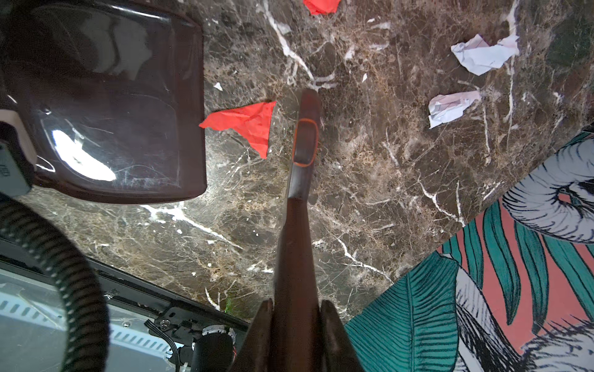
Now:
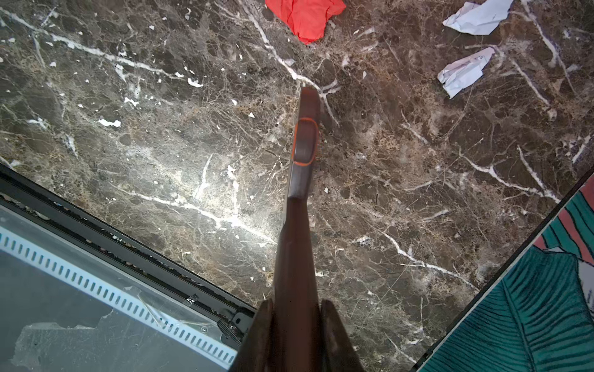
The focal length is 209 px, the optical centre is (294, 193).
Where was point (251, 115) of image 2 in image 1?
[218, 87]
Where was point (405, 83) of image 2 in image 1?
[399, 100]
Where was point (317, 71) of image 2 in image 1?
[315, 54]
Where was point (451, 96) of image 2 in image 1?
[431, 126]
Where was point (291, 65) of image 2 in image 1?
[285, 34]
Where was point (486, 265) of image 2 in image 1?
[404, 266]
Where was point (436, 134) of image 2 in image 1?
[407, 158]
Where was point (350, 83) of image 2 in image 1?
[347, 82]
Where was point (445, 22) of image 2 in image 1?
[452, 48]
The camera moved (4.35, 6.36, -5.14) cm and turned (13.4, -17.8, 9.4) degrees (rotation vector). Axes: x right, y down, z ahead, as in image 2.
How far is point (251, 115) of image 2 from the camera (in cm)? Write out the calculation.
Match in image 1: (218, 87)
Lens distortion: small, but non-square pixels can throw off triangulation
Depth ~ 29.6 cm
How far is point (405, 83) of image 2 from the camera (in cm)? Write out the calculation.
Match in image 1: (399, 100)
Lens distortion: small, but non-square pixels can throw off triangulation
Depth ~ 28.7 cm
